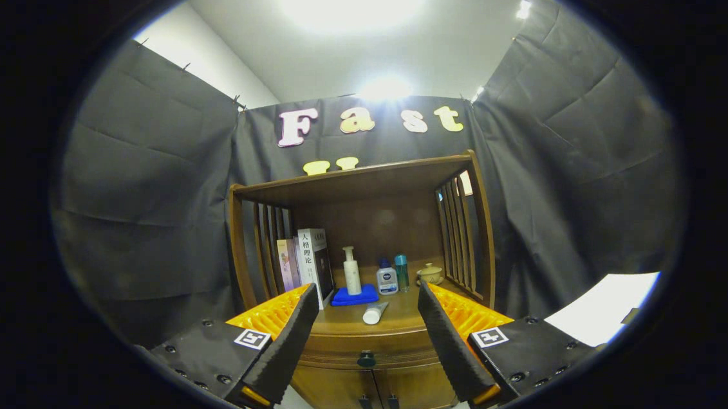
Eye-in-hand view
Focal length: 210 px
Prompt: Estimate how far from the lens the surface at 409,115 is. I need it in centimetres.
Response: 162.9 cm.

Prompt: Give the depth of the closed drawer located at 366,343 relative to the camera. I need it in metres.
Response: 0.335 m.

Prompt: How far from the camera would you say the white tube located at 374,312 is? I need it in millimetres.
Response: 422 mm.

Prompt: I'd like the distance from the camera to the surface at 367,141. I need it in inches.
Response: 59.5 in.

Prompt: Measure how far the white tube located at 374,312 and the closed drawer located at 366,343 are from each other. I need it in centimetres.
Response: 9.7 cm.

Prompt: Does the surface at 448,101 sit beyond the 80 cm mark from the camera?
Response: Yes.

